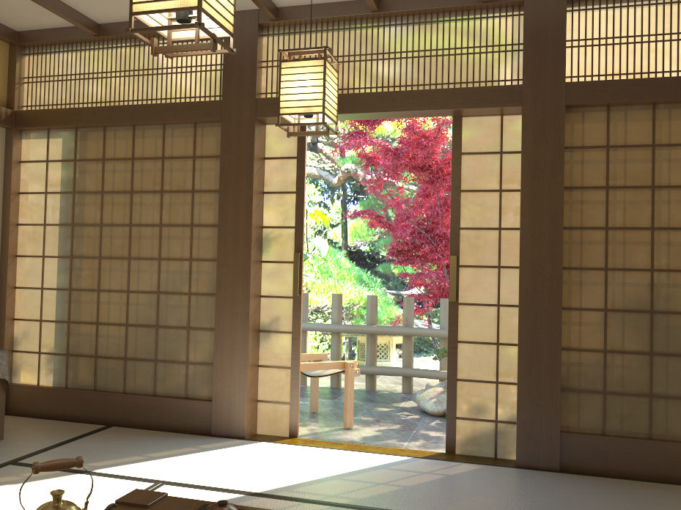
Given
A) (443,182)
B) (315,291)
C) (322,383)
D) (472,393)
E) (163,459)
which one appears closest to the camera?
(163,459)

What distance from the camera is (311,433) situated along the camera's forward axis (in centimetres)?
510

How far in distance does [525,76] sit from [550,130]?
0.38m

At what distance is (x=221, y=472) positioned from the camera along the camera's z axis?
3.71m

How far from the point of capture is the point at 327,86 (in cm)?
292

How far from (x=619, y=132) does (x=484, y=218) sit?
960 millimetres

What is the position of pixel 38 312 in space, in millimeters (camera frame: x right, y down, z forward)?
(-2358, 449, 5048)

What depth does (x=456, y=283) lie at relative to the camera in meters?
4.31

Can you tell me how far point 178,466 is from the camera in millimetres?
3791

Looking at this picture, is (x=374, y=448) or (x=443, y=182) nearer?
(x=374, y=448)

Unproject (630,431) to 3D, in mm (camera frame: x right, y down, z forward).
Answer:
(1735, 1059, 3914)

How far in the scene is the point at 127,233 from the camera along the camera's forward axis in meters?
4.87

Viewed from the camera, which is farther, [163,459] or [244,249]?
[244,249]

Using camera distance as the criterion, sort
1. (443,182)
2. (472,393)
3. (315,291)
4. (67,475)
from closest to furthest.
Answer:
1. (67,475)
2. (472,393)
3. (443,182)
4. (315,291)

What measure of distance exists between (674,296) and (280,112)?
260 cm

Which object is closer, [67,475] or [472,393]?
[67,475]

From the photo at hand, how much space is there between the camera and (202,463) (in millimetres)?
3865

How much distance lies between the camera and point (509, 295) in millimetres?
4231

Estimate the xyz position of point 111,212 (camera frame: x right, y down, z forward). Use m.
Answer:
(-1.73, -0.32, 4.91)

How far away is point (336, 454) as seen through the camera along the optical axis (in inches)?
163

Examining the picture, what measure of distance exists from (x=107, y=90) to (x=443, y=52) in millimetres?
2556

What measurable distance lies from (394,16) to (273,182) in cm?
141

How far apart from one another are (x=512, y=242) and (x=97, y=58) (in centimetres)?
341
